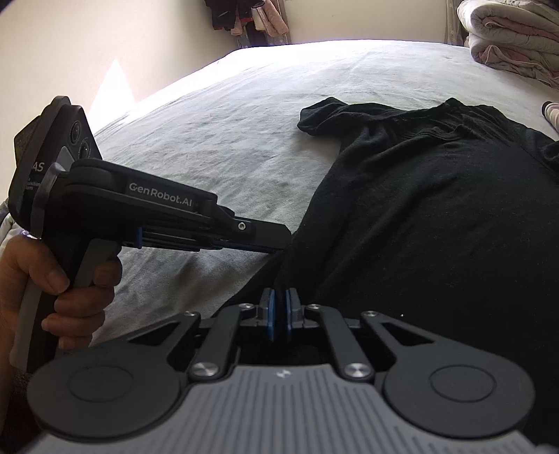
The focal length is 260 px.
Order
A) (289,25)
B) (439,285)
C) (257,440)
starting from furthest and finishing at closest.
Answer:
(289,25), (439,285), (257,440)

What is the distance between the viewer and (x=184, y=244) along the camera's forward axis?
180 millimetres

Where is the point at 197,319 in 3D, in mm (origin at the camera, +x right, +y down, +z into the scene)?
(-29, 30, 82)

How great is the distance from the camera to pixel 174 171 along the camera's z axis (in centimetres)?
33.6

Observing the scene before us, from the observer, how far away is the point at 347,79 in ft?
1.602

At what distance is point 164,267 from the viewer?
210 mm

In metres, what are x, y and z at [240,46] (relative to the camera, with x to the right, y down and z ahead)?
(-0.411, -1.867, 2.115)

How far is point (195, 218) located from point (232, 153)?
0.747ft

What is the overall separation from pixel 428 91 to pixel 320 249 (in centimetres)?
42.6

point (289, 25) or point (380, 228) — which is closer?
point (380, 228)

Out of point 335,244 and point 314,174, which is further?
point 314,174

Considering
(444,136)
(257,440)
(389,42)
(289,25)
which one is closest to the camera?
(257,440)

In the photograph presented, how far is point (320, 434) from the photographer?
0.121ft

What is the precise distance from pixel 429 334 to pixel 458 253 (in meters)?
0.114

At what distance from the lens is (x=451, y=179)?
19.9cm

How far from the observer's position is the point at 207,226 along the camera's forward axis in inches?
5.28

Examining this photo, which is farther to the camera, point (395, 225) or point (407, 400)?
point (395, 225)

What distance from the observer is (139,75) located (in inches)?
56.68

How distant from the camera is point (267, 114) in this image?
41.3 centimetres

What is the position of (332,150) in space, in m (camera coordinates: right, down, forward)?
(0.057, -0.091, 0.278)

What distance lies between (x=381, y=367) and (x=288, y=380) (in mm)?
31

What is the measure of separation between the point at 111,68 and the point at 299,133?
69.39 inches

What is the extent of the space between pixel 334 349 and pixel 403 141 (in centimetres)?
25.0
